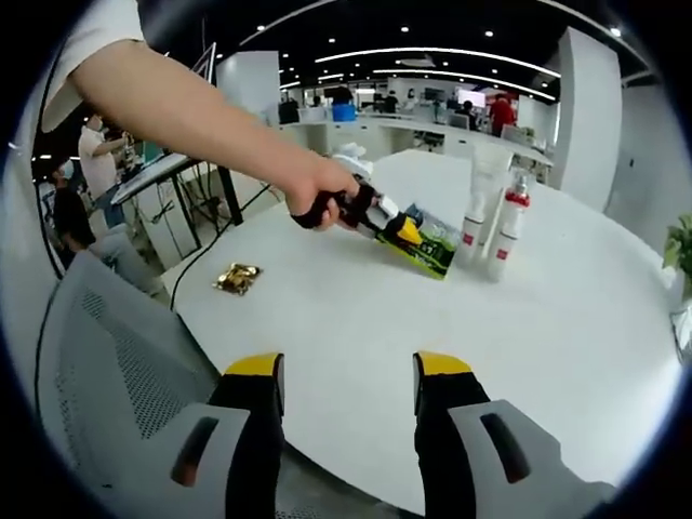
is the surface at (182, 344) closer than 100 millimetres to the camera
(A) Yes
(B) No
B
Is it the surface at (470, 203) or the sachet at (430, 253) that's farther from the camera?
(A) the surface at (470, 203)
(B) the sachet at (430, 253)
B
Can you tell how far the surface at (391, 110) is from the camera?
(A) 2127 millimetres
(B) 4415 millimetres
B
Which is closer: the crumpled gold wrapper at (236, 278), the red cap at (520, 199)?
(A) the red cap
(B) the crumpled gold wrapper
A
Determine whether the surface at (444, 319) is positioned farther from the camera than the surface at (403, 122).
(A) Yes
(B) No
B
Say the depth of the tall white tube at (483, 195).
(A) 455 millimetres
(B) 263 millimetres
B
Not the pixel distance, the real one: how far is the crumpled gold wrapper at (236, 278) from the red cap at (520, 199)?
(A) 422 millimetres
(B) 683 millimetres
A
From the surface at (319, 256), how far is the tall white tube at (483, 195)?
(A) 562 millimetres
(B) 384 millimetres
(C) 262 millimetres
C
